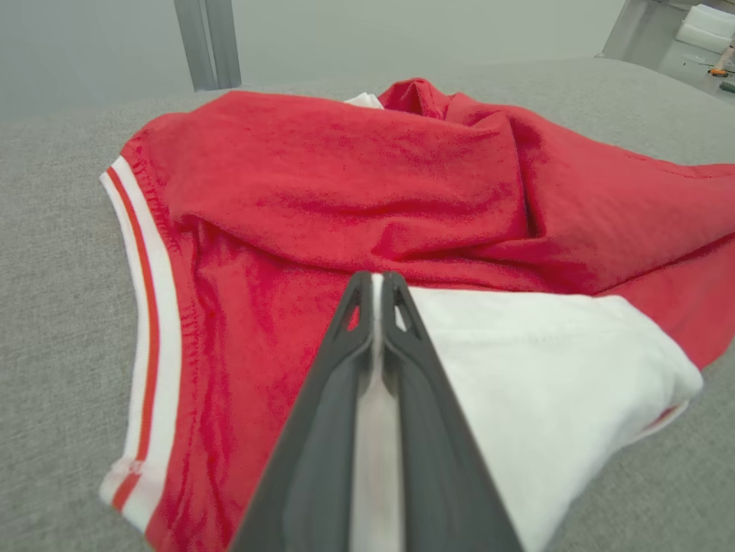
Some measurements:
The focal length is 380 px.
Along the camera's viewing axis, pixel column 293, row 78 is 0.621m out.
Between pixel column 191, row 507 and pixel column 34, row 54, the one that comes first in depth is pixel column 191, row 507.
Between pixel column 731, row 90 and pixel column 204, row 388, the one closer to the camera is pixel column 204, row 388.
